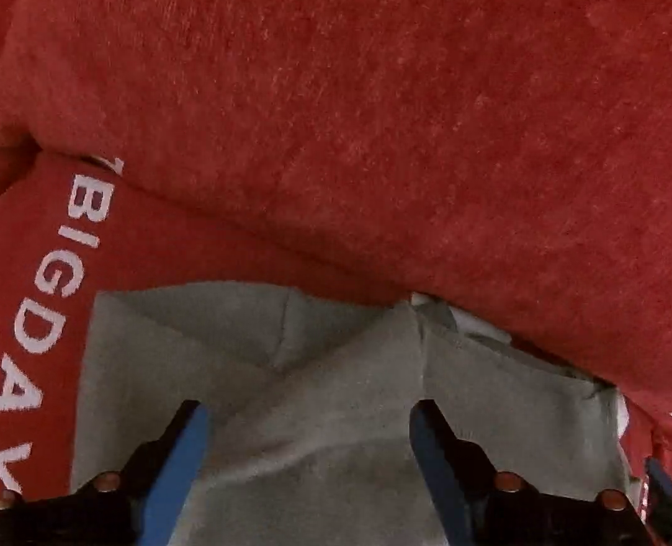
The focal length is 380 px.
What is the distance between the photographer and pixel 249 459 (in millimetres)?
145

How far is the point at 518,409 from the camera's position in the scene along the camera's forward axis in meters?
0.214

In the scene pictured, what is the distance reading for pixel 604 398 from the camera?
24.7 cm

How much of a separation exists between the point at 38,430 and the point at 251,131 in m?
0.160

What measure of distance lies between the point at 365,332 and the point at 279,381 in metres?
0.050

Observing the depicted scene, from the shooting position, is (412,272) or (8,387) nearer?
(8,387)

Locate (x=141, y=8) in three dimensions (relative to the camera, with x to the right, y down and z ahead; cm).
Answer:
(-7.0, -10.1, 10.5)

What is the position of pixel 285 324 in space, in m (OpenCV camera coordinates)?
(-0.024, 0.024, 0.181)

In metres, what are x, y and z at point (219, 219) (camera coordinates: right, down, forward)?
(-0.060, -0.028, 0.193)

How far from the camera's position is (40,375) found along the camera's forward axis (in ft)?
0.425

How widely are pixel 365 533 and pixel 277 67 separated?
0.649 feet

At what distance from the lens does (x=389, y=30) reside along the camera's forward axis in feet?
0.349

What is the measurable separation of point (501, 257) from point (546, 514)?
0.135 metres

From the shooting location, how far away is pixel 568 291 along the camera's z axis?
187mm

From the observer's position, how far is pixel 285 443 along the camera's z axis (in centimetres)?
15.3

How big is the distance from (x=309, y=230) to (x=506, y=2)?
0.141 m

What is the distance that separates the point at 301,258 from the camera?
8.09 inches

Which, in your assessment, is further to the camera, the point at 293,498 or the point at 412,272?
the point at 412,272

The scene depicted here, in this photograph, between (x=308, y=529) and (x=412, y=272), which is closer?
(x=308, y=529)

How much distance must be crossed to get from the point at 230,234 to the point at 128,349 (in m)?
0.077

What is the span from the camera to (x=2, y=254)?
0.147 meters
